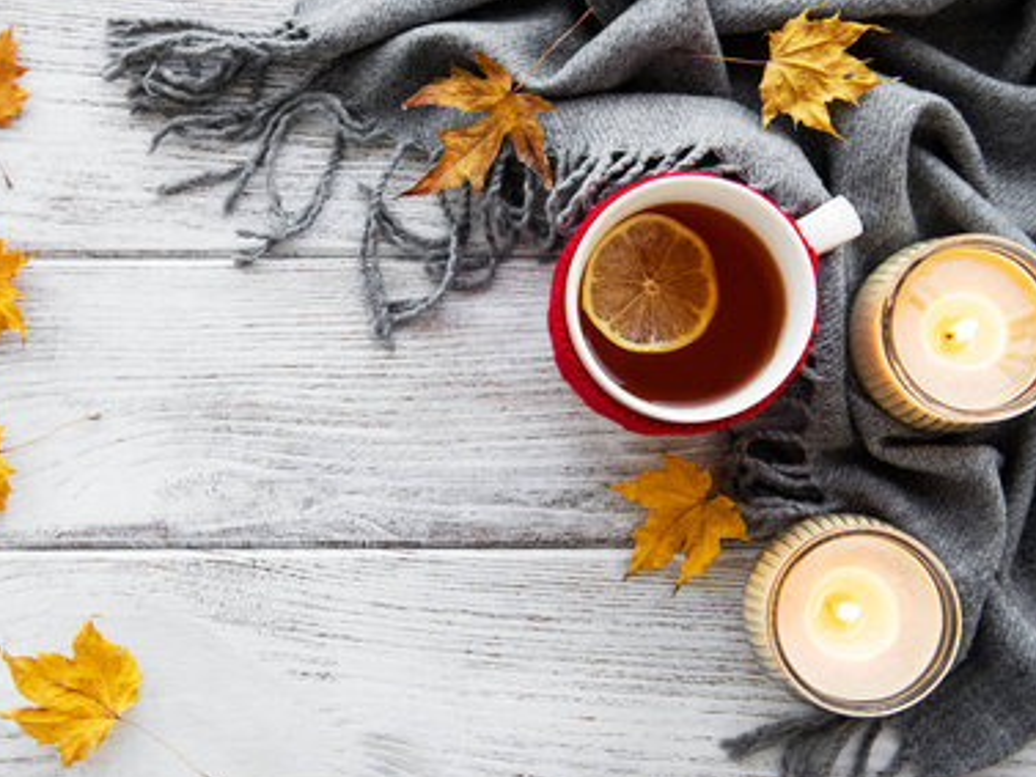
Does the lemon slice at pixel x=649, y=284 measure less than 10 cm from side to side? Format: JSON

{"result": true}

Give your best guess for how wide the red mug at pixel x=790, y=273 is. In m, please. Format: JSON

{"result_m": 0.088}

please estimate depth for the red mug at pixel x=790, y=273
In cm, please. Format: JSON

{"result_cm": 41.2}

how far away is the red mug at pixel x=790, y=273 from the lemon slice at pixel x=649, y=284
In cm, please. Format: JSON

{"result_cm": 5.0}

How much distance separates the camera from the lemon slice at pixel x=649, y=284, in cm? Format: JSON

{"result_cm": 43.0}

